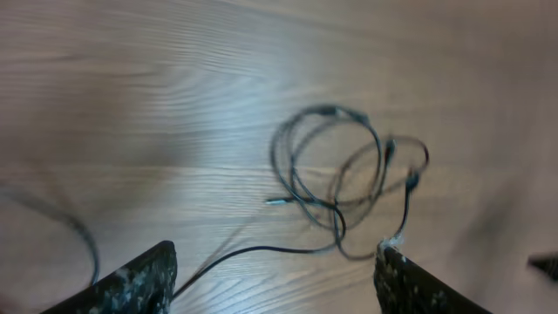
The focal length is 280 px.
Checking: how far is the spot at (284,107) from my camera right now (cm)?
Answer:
about 40.1 centimeters
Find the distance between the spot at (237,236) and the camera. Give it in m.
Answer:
about 0.397 meters
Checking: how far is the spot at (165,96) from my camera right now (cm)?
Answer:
about 34.7 centimeters
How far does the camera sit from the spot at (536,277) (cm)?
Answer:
about 64.9 centimeters
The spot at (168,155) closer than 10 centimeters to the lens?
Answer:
no
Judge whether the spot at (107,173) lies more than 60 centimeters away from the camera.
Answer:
no
